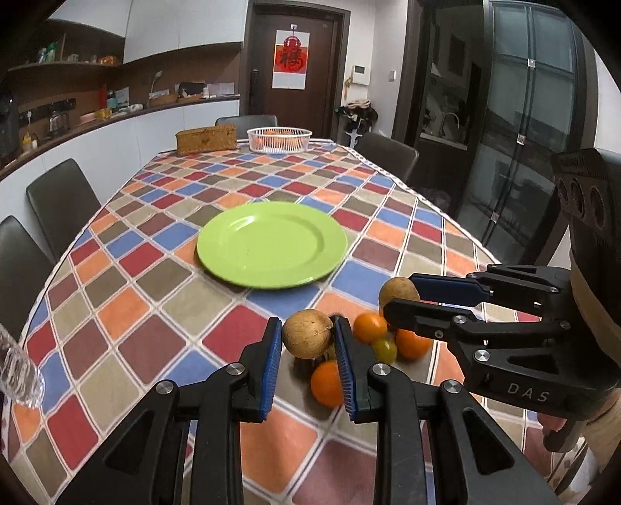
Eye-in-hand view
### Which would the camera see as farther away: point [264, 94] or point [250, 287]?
point [264, 94]

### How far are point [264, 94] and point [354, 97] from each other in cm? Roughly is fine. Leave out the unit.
91

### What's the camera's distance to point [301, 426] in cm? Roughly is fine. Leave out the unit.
17

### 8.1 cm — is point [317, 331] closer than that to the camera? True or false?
False

